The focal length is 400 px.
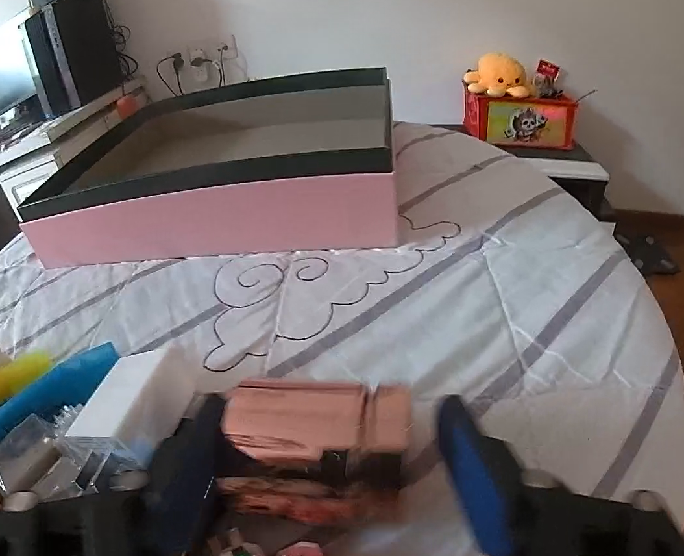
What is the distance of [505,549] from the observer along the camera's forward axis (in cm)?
6.0

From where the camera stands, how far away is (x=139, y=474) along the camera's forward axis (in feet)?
0.238

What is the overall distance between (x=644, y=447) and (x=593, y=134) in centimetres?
147.8

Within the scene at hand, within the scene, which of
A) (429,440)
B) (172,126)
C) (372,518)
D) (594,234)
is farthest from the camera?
(172,126)

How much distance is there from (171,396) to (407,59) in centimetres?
127.3

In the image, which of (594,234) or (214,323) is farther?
(594,234)

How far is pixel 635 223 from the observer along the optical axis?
4.493 ft

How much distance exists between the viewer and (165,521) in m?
0.064

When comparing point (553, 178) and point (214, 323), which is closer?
point (214, 323)

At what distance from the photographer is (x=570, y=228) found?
8.63 inches

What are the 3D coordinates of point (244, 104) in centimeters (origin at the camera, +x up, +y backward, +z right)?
(18.9, -39.8, -10.3)

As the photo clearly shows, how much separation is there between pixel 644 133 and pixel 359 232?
1.570 metres

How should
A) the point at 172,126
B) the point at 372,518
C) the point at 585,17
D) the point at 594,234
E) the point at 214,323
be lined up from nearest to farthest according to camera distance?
1. the point at 372,518
2. the point at 214,323
3. the point at 594,234
4. the point at 172,126
5. the point at 585,17

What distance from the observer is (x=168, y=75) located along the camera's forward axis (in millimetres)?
1179

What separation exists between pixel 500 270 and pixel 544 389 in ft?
0.241

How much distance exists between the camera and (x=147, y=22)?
105.9 cm

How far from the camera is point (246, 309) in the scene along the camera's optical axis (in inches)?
7.73

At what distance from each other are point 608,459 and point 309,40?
1.315m

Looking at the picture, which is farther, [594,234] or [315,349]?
[594,234]

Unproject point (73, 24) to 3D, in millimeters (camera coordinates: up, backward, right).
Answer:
(783, -819, -795)

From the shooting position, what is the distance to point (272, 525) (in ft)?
0.364

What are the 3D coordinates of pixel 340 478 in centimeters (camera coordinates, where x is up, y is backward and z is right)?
(-5.4, -10.0, 0.0)

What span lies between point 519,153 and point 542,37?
1.481 ft
